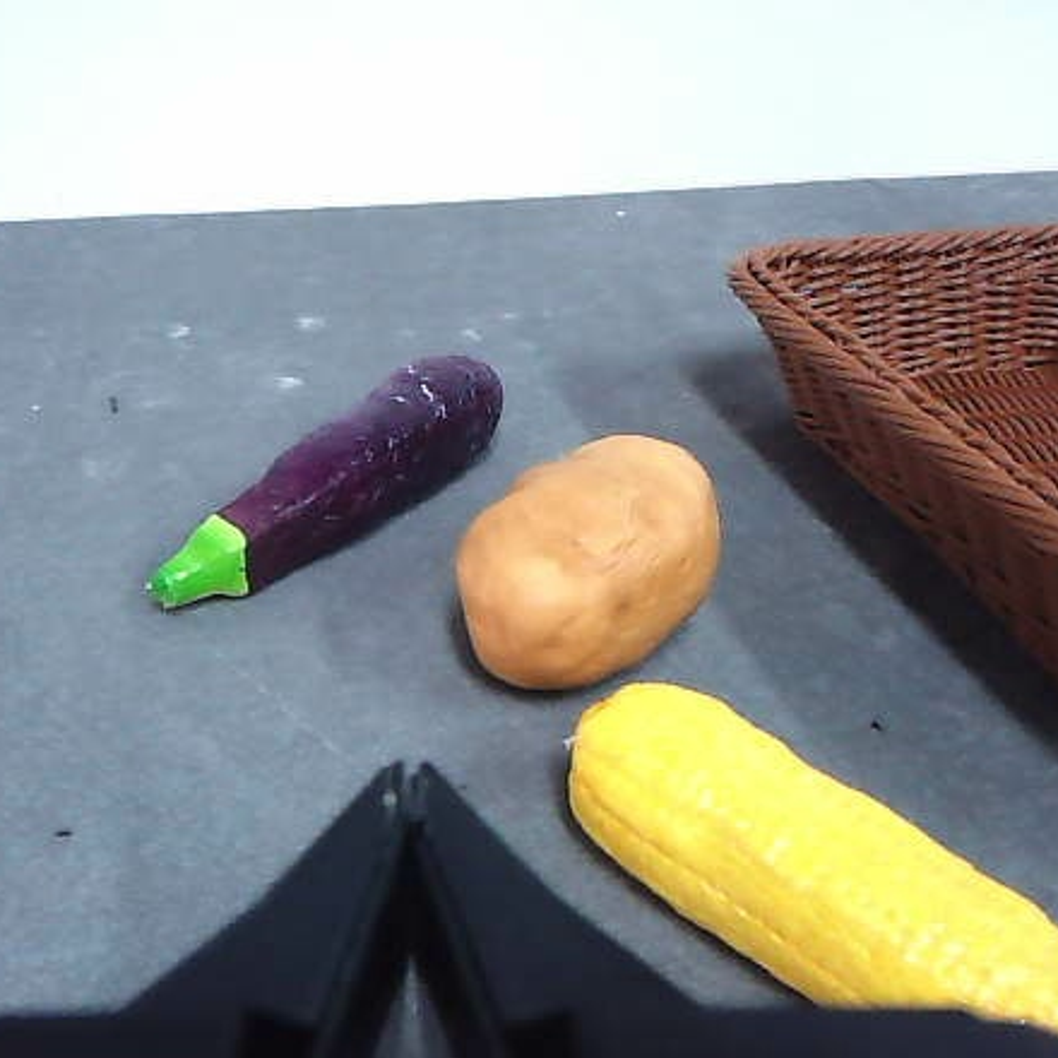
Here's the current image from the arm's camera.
How wide is the eggplant from the gripper's point of view? In inches, please.
1.5
How far does the eggplant lie from the point of view of this shot? In inches, please.
14.4
How far would I have to move to get from the eggplant at (342, 472) to the basket at (991, 397) in a straight line? In inches, please.
11.2
How far back from the lens is the basket? In inches, please.
18.1
